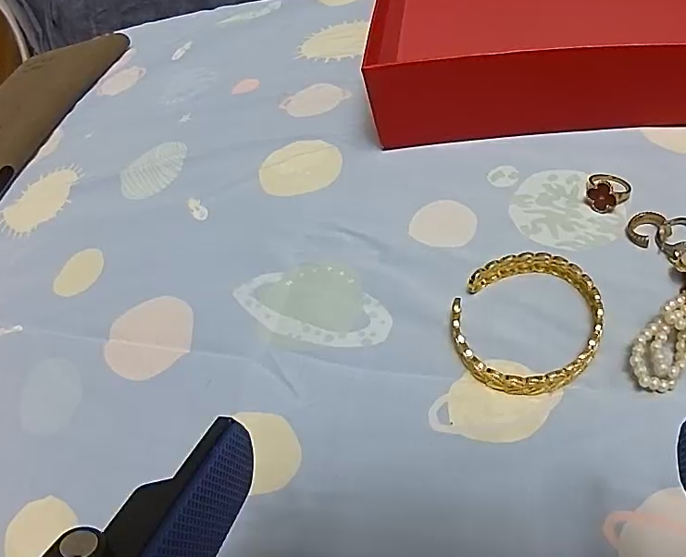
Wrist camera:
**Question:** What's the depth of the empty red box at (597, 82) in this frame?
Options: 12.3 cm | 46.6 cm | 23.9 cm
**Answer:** 23.9 cm

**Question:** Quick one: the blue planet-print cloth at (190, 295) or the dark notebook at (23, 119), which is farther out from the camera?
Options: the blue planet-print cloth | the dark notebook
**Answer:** the dark notebook

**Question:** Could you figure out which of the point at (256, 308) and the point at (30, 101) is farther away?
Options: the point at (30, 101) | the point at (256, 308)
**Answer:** the point at (30, 101)

